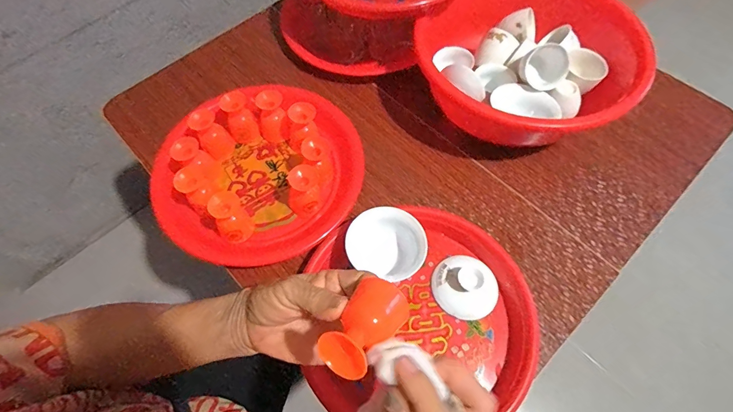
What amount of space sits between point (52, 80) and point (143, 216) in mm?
455

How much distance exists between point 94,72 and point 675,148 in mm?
1010

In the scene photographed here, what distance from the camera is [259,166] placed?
505 millimetres

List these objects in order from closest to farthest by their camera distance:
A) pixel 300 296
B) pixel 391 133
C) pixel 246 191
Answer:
pixel 300 296 < pixel 246 191 < pixel 391 133

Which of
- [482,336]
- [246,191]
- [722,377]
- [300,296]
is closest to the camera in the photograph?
[300,296]

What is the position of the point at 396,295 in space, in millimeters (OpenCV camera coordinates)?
(21, 64, 275)

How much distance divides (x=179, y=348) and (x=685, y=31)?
2328mm

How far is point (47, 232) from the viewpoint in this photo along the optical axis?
3.069 ft

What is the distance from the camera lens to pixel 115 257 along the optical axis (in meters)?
1.085

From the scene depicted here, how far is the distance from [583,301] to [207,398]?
450mm

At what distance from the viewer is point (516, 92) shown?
50.0 centimetres

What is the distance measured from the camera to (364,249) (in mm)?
417

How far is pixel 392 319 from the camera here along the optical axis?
10.29 inches

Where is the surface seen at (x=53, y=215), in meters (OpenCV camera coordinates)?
(-0.776, 0.023, 0.920)

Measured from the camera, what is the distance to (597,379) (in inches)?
36.31

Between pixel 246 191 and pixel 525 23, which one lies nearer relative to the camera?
pixel 246 191

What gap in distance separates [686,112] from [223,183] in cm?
62.1

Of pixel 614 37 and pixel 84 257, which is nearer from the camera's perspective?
pixel 614 37

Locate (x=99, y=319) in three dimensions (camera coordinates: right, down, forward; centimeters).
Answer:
(-23.2, 9.9, 32.4)

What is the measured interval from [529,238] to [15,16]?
34.47 inches

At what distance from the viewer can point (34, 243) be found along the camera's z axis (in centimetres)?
92.5

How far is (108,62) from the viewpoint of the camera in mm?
780

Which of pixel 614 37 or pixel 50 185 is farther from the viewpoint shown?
pixel 50 185
